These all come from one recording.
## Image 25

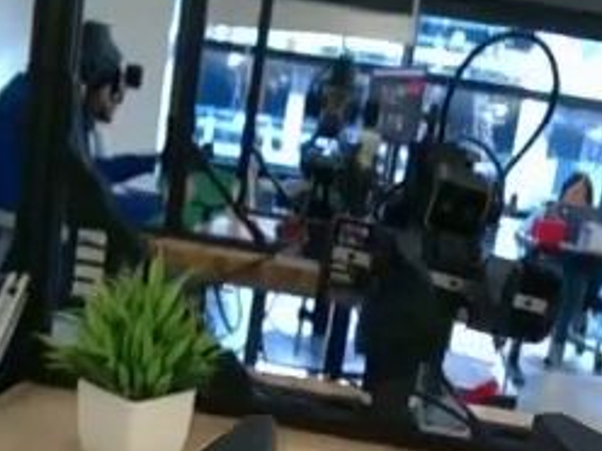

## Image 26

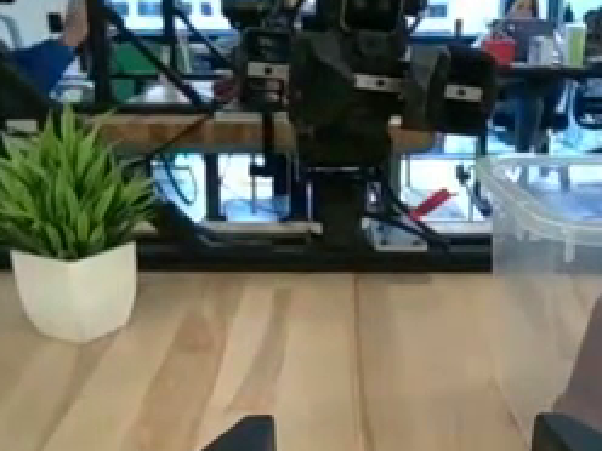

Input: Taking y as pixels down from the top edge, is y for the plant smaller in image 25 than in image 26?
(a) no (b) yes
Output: a
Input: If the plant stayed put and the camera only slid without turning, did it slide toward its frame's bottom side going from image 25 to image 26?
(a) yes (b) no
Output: a
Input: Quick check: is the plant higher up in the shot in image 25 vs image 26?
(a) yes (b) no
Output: b
